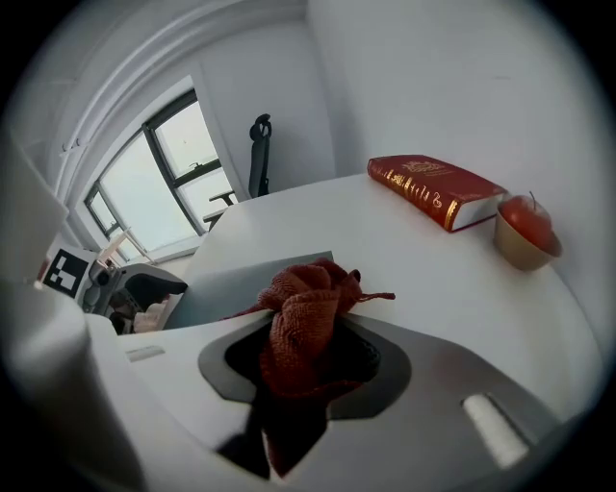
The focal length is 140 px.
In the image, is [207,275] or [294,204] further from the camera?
[294,204]

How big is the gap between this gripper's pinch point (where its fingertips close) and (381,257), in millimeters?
119

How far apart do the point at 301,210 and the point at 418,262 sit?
0.226 metres

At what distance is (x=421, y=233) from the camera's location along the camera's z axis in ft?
0.581

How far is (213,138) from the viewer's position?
41.35 inches

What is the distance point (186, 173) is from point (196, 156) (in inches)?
10.70

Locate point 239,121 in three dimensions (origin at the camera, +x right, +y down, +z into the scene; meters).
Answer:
(-0.595, -1.052, 1.008)

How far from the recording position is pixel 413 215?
209 mm

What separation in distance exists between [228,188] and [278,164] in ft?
2.571

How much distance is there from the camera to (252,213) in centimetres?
34.6

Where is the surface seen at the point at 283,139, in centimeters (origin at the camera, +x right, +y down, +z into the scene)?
(-20.9, -91.8, 116.8)

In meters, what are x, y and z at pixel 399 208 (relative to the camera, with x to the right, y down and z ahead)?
(0.170, -0.058, 0.235)

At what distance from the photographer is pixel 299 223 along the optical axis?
10.38 inches

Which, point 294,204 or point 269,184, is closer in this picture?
point 294,204

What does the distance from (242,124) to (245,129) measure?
57 millimetres

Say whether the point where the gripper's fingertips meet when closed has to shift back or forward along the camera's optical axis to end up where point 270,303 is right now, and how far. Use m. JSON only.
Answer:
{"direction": "back", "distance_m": 0.019}

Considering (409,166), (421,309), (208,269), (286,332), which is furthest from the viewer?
(409,166)

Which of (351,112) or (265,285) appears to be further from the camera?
(351,112)

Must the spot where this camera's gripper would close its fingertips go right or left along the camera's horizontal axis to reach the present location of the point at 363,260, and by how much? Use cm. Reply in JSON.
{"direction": "right", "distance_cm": 7.6}

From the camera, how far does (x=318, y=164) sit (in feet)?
4.382

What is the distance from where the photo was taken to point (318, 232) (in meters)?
0.232

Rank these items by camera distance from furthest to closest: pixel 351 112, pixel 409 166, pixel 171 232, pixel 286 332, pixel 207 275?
pixel 171 232, pixel 351 112, pixel 409 166, pixel 207 275, pixel 286 332

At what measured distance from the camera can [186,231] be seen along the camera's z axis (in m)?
1.911

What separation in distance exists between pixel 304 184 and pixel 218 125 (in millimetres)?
1003

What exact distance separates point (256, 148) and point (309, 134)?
1.685 ft

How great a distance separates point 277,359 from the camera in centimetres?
6.4

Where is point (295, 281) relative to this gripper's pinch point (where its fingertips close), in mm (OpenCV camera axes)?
(0, -26, -14)
